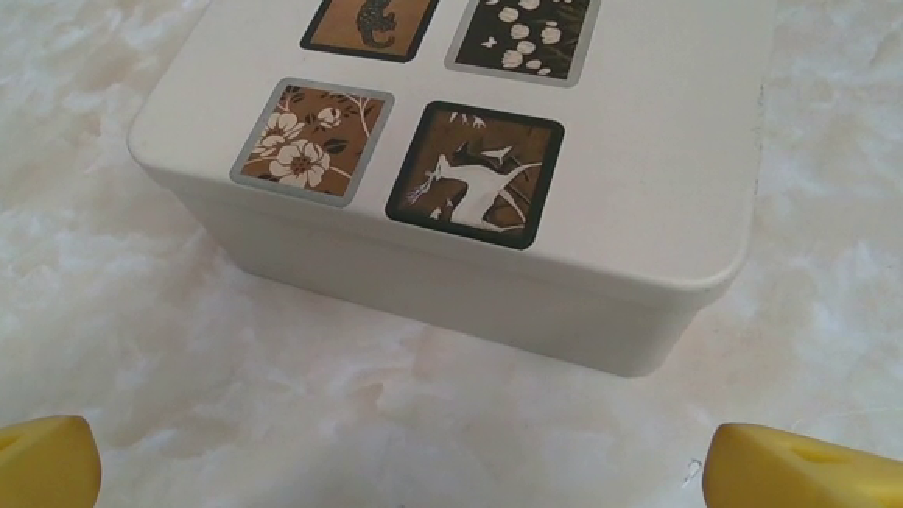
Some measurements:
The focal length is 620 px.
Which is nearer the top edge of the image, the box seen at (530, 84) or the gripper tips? The box seen at (530, 84) is closer to the top edge than the gripper tips.
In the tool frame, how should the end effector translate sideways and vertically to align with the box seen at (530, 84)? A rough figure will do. You'd move 36 mm to the right and 33 mm up.
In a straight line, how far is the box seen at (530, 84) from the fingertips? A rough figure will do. The fingertips are 114 mm from the box.
